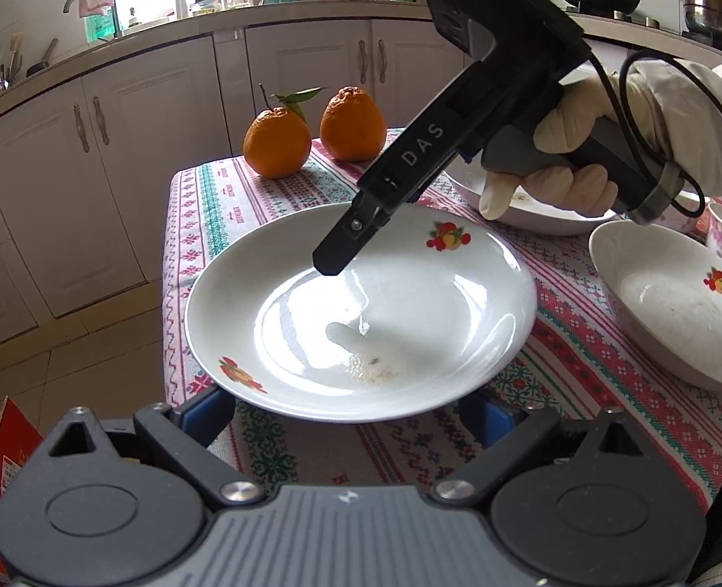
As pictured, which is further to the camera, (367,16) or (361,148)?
(367,16)

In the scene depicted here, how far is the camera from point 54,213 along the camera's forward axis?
744mm

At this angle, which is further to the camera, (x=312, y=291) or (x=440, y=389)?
(x=312, y=291)

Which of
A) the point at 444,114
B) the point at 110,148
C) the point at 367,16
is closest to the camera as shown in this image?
the point at 444,114

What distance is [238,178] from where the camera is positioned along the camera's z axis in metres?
0.407

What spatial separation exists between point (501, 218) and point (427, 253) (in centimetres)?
9.8

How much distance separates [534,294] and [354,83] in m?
1.054

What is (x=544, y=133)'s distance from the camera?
158mm

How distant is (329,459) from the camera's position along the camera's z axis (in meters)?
0.142

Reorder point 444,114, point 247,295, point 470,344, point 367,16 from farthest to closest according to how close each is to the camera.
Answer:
1. point 367,16
2. point 247,295
3. point 470,344
4. point 444,114

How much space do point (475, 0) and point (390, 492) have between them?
0.192 meters

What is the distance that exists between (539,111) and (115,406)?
3.489 feet

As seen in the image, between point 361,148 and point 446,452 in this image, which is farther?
point 361,148

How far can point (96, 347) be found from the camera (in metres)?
0.948

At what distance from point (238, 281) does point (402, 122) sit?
111.8cm

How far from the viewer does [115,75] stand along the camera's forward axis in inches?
25.50

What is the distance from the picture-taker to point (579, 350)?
181mm

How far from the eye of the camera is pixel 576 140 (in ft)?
0.494

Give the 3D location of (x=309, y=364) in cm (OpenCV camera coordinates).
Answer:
(-2.4, 3.3, 16.4)

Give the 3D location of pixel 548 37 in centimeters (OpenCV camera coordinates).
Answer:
(8.6, -11.6, 11.9)

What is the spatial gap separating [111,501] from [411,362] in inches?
5.34

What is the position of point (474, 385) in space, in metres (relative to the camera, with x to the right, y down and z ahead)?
(0.038, 0.031, 0.116)

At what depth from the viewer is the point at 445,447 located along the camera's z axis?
0.474ft
